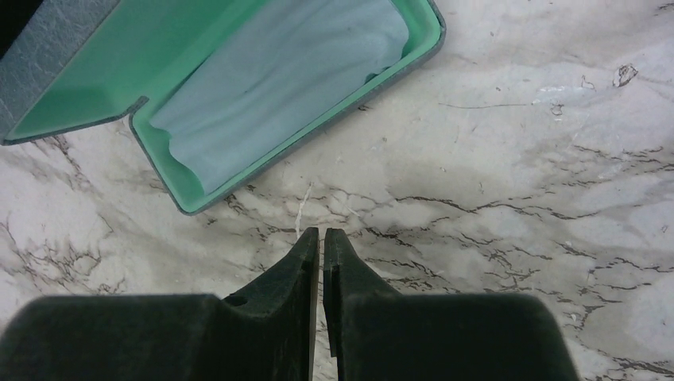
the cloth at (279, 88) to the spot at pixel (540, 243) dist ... 14.1cm
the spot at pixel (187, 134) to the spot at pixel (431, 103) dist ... 12.9cm
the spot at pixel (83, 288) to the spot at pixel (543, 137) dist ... 31.5cm
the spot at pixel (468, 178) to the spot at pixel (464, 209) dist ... 1.5cm
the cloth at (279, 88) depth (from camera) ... 16.8cm
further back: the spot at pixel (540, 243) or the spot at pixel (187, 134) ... The spot at pixel (187, 134)
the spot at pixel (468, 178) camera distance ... 15.7cm
